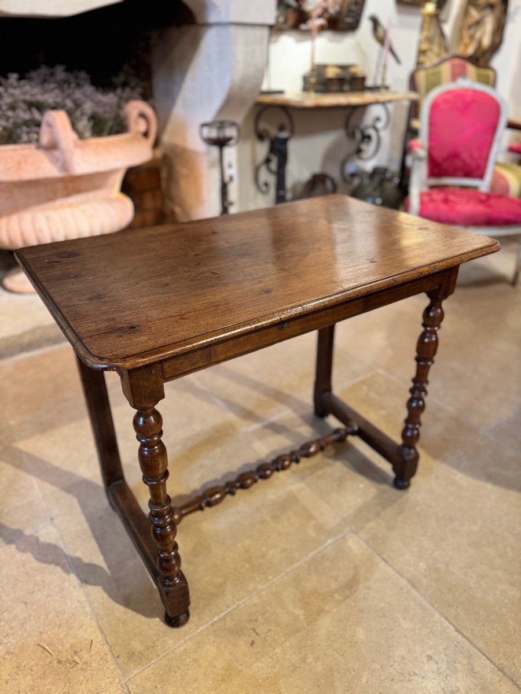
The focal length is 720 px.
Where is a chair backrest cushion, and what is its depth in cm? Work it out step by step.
Location: (462, 132)
Opposite edges: (450, 177), (472, 88)
Apparent size = √((472 - 450)² + (177 - 88)²) = 92 px
Actual size ≈ 40.4 cm
Depth = focal length · actual size / apparent size = 720 · 40.4 / 92 = 316.2 cm
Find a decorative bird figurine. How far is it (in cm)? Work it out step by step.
Location: (382, 35)
Opposite edges: (370, 16), (399, 65)
Apparent size = √((399 - 370)² + (65 - 16)²) = 57 px
Actual size ≈ 28.8 cm
Depth = focal length · actual size / apparent size = 720 · 28.8 / 57 = 363.8 cm
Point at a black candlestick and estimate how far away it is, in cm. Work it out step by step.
Location: (222, 141)
Opposite edges: (219, 121), (226, 214)
Apparent size = √((226 - 219)² + (214 - 121)²) = 93 px
Actual size ≈ 38.1 cm
Depth = focal length · actual size / apparent size = 720 · 38.1 / 93 = 295.0 cm
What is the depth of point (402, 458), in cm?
209.9
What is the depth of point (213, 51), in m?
2.813
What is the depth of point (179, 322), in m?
1.597
